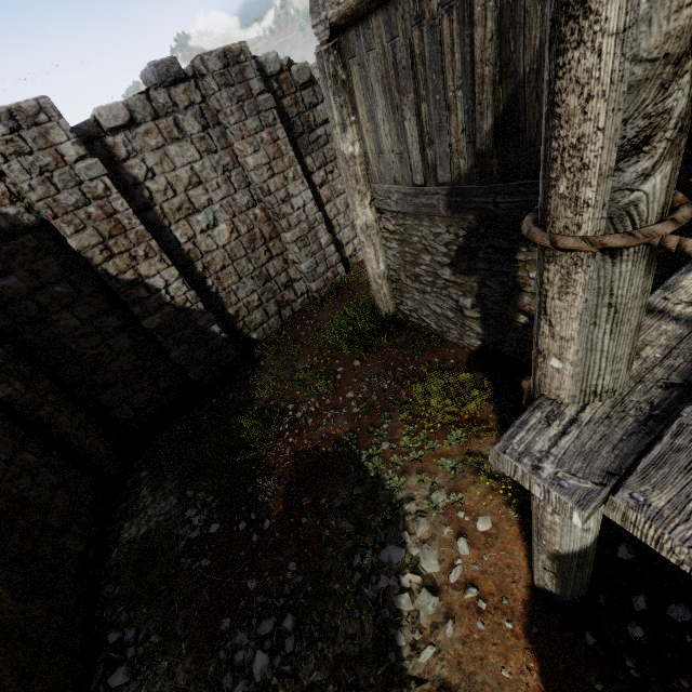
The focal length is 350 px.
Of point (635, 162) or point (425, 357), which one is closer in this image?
point (635, 162)

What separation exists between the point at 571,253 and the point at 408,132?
13.6 feet

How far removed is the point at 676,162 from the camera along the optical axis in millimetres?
1083

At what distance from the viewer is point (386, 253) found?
6.83 meters

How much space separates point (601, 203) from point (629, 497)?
106 centimetres

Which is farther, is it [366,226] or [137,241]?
[137,241]

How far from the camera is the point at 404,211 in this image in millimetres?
5578

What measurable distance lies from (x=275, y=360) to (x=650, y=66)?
842 cm

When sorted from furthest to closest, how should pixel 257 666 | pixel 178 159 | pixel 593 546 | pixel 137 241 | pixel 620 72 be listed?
pixel 178 159 → pixel 137 241 → pixel 257 666 → pixel 593 546 → pixel 620 72

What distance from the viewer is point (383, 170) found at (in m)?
5.61

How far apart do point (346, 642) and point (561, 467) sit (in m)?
3.42

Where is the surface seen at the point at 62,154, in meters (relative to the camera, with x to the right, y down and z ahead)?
(-5.09, -3.44, 6.21)

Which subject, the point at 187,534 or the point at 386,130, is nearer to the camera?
the point at 386,130

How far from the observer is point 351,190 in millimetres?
6152

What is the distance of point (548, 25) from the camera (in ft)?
3.48

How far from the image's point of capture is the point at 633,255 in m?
1.22

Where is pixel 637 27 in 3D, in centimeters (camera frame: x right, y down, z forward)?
(73, -80, 87)

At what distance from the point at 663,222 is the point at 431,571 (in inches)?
154

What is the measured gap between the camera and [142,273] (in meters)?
7.43

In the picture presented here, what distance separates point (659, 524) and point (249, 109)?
32.4 feet

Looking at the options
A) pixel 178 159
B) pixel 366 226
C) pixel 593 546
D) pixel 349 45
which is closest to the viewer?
pixel 593 546

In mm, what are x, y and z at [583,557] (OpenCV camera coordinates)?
(1751, 1560, 2553)

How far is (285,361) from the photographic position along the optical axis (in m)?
8.33
